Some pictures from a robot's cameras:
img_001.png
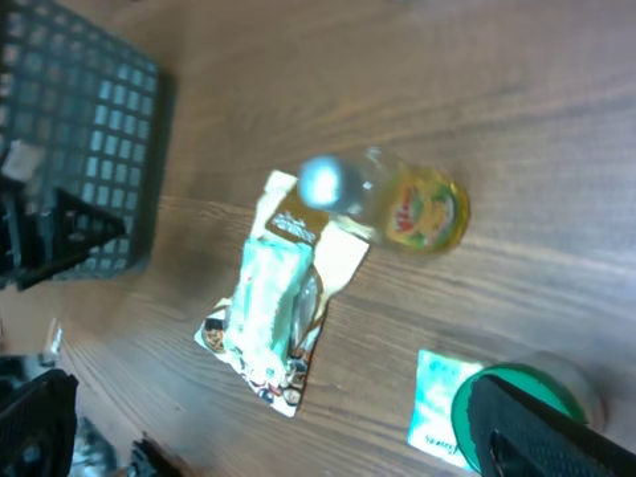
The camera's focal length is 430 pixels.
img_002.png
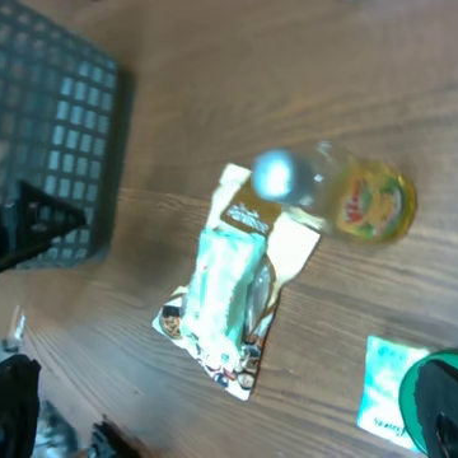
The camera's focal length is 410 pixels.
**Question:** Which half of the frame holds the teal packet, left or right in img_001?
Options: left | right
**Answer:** right

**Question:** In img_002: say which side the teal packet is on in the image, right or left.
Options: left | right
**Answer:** right

